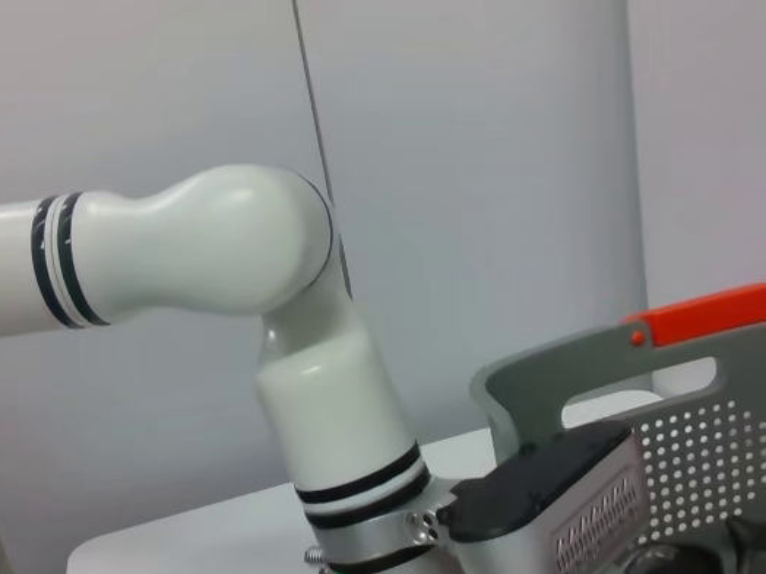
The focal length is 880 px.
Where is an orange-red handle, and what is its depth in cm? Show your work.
Position in the image: (734, 307)
Edges: (694, 299), (703, 335)
Apparent size = √((703 - 694)² + (335 - 299)²) = 37 px
Actual size ≈ 2.4 cm
Distance = focal length · actual size / apparent size = 880 · 2.4 / 37 = 57.1 cm
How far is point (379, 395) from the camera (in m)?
0.40
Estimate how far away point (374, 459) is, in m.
0.40
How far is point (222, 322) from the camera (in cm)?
83.4
